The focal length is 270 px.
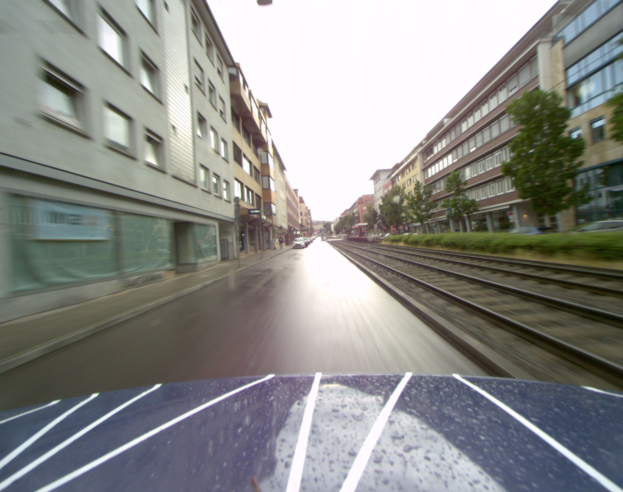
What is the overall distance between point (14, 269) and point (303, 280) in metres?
7.49

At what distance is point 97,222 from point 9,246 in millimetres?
2262

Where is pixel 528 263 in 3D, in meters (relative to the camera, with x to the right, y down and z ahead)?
(8.42, 0.68, 10.11)

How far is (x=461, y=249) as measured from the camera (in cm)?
1626

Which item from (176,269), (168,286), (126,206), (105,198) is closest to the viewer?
(105,198)

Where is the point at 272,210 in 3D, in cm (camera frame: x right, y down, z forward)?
(-451, -414, 3108)

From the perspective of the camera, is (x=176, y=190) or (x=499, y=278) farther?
(x=176, y=190)

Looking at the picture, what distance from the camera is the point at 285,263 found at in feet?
57.6

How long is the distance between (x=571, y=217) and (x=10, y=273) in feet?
102

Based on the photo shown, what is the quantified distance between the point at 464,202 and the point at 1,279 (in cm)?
3464

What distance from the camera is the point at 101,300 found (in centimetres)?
760

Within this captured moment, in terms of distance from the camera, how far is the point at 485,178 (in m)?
30.7

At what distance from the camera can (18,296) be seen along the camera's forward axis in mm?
5630

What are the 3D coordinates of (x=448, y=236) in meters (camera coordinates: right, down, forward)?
(9.51, -0.65, 18.22)

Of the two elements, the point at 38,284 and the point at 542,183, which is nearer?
the point at 38,284

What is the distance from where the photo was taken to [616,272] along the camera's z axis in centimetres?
711

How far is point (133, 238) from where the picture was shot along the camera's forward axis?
9.13 metres

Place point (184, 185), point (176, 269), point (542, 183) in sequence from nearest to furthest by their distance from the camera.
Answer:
point (184, 185) < point (176, 269) < point (542, 183)

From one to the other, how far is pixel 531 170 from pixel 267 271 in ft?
65.6

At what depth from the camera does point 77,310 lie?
21.9 ft

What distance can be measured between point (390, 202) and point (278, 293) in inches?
2112

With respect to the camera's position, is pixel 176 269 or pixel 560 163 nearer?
pixel 176 269

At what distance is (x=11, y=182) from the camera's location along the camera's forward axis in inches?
218
